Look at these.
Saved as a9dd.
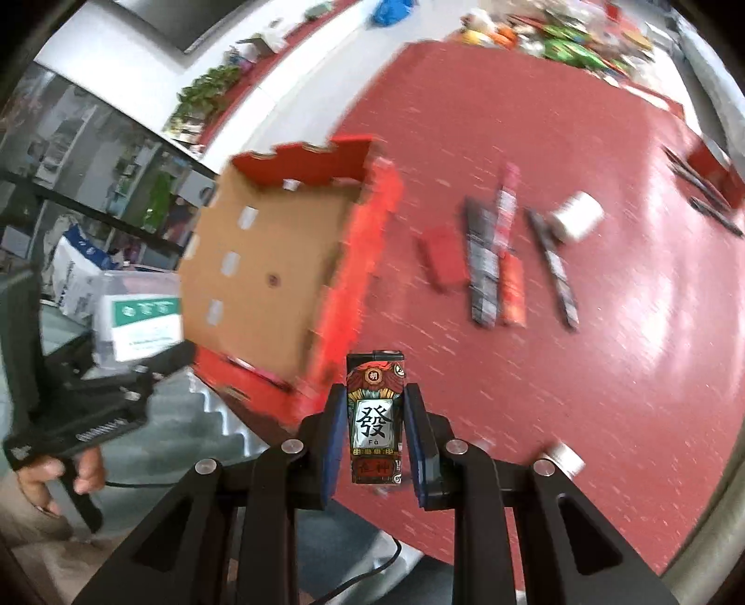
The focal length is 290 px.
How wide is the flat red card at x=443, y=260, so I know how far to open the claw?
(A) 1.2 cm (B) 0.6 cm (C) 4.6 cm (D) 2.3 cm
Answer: (C)
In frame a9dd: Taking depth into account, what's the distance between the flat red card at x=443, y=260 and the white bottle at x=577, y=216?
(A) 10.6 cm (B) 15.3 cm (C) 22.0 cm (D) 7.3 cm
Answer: (B)
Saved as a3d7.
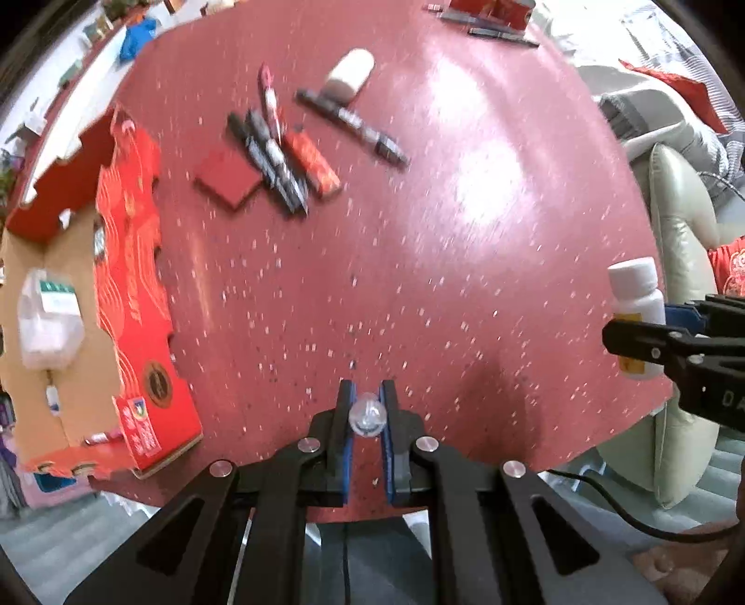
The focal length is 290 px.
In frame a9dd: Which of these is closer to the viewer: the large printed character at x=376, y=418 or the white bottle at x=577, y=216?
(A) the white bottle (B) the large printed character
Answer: (B)
